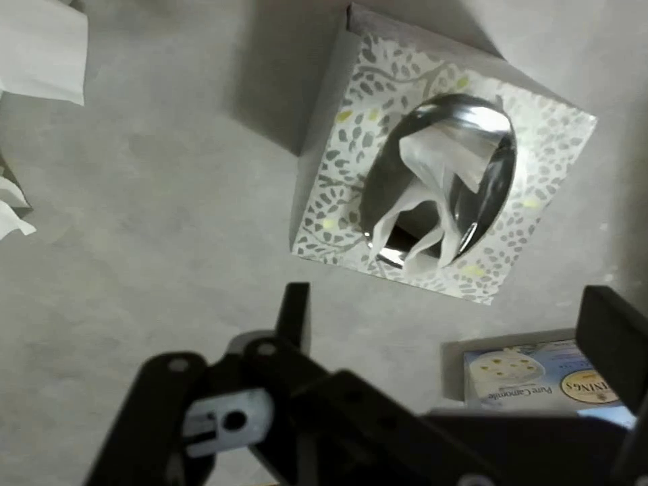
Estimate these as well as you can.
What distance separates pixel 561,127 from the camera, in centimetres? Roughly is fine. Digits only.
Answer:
21
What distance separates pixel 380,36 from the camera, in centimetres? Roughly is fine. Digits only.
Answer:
20
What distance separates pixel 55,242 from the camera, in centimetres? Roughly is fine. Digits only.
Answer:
41
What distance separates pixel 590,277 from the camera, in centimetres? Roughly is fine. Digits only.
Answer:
41
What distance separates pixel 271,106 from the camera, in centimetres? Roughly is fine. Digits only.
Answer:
34
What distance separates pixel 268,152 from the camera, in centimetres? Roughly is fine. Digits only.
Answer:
36
